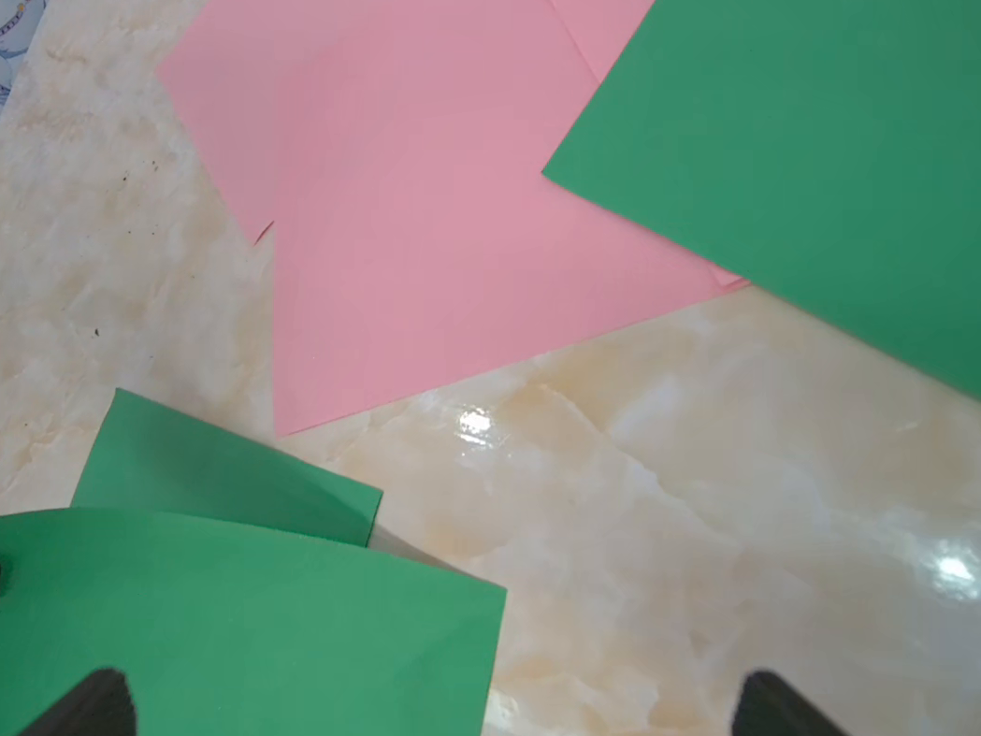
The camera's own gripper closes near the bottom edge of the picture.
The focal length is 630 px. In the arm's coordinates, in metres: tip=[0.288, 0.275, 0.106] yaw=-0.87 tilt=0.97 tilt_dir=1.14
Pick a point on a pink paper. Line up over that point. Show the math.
Pink paper: pixel (444, 266)
Going straight down, the gripper lands at: (620, 681)
Error right in the image ≈ -0.054 m
Error up in the image ≈ 0.133 m
Image right, in the arm's axes = (cos(yaw), sin(yaw)) = (cos(-0.87), sin(-0.87)) = (0.645, -0.764)
Image up, in the arm's axes = (-sin(yaw), cos(yaw)) = (0.764, 0.645)
Move = error right × image right + error up × image up = -0.054 × (0.645, -0.764) + 0.133 × (0.764, 0.645) = (0.067, 0.127) m
Target = tip + move = (0.288, 0.275) + (0.067, 0.127) = (0.355, 0.402) m
Distance to move = √(0.067² + 0.127²) = 0.144 m
Already lined up (within 0.02 m)? 0.144 ≥ 0.02, so no
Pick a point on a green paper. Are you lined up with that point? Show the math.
Green paper: pixel (973, 94)
Going straight down, the gripper lands at: (620, 681)
Error right in the image ≈ 0.108 m
Error up in the image ≈ 0.136 m
Image right, in the arm's axes = (cos(yaw), sin(yaw)) = (cos(-0.87), sin(-0.87)) = (0.645, -0.764)
Image up, in the arm's axes = (-sin(yaw), cos(yaw)) = (0.764, 0.645)
Move = error right × image right + error up × image up = 0.108 × (0.645, -0.764) + 0.136 × (0.764, 0.645) = (0.174, 0.005) m
Target = tip + move = (0.288, 0.275) + (0.174, 0.005) = (0.462, 0.280) m
Distance to move = √(0.174² + 0.005²) = 0.174 m
Lined up (within 0.02 m)? 0.174 ≥ 0.02, so no
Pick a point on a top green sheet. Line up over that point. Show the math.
Top green sheet: pixel (164, 461)
Going straight down, the gripper lands at: (620, 681)
Error right in the image ≈ -0.203 m
Error up in the image ≈ 0.079 m
Image right, in the arm's axes = (cos(yaw), sin(yaw)) = (cos(-0.87), sin(-0.87)) = (0.645, -0.764)
Image up, in the arm's axes = (-sin(yaw), cos(yaw)) = (0.764, 0.645)
Move = error right × image right + error up × image up = -0.203 × (0.645, -0.764) + 0.079 × (0.764, 0.645) = (-0.071, 0.206) m
Target = tip + move = (0.288, 0.275) + (-0.071, 0.206) = (0.217, 0.481) m
Distance to move = √((-0.071)² + 0.206²) = 0.218 m
Already lined up (within 0.02 m)? 0.218 ≥ 0.02, so no
